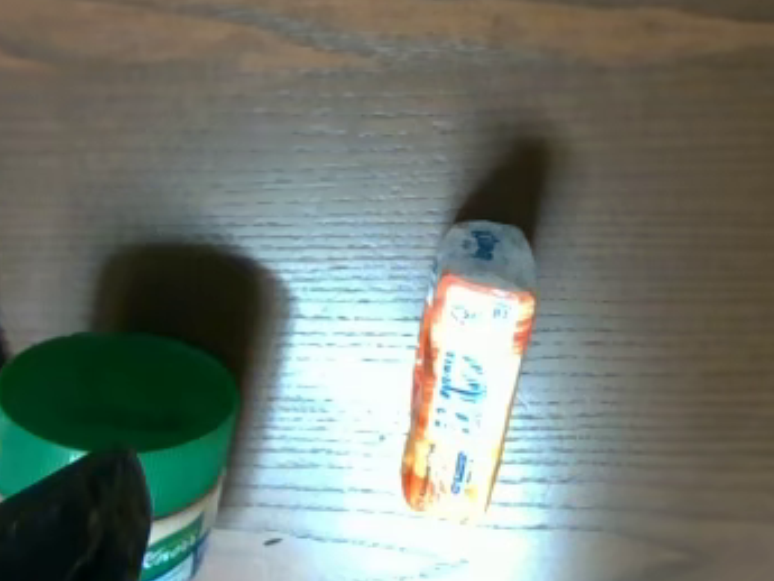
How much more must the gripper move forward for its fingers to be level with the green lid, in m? 0.098 metres.
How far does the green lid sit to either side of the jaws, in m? Left: 0.116 metres.
